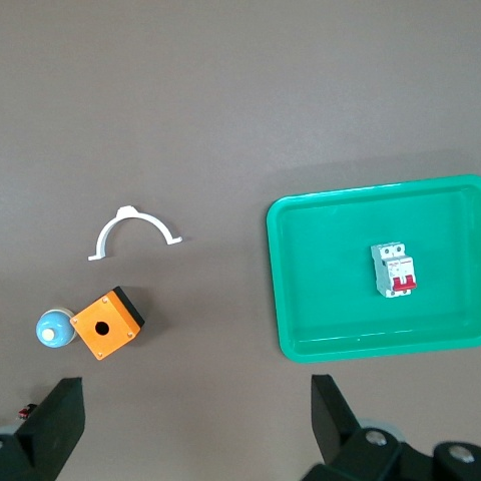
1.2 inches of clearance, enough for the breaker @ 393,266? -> No.
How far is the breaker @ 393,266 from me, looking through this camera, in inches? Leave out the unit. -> 21.4
